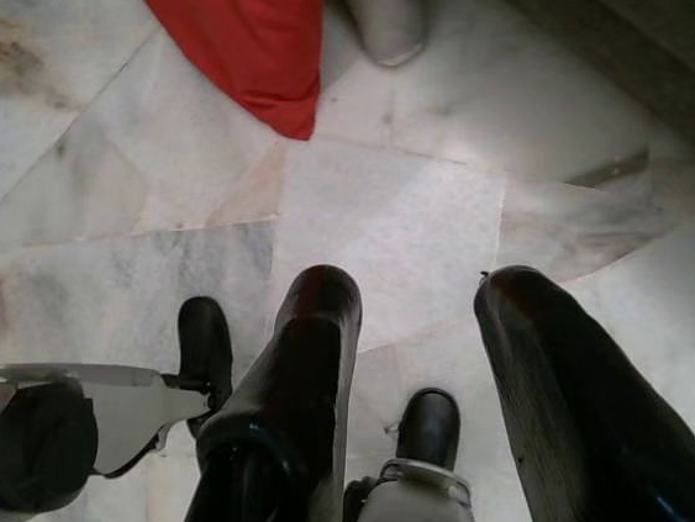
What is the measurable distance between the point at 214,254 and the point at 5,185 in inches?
14.85

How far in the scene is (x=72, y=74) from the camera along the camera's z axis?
76.5cm

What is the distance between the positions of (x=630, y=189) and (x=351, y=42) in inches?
16.10

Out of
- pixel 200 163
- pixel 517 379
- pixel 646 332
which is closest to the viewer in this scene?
pixel 517 379

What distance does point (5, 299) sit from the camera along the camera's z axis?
29.91 inches

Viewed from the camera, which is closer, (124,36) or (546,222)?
(546,222)

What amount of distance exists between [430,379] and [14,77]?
0.80 metres

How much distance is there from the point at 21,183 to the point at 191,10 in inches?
16.89

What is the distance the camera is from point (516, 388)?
87 mm

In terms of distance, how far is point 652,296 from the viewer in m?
0.61

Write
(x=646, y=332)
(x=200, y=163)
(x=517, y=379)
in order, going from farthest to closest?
(x=200, y=163) > (x=646, y=332) > (x=517, y=379)

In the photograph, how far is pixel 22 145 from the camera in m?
0.77

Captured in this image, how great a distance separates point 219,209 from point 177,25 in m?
0.25

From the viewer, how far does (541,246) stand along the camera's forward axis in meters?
0.63

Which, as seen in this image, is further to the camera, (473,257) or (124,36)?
(124,36)

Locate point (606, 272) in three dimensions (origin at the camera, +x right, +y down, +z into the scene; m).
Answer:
(0.314, 0.013, 0.614)

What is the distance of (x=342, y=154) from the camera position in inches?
26.61

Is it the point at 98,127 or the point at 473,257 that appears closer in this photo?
the point at 473,257

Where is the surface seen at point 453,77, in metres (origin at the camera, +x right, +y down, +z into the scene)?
(0.140, -0.244, 0.659)

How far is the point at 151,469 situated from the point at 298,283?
72.4 cm

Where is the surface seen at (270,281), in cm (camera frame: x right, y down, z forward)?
(-10.5, 2.8, 68.3)

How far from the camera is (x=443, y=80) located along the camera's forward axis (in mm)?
661

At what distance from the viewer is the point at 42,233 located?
75.4cm
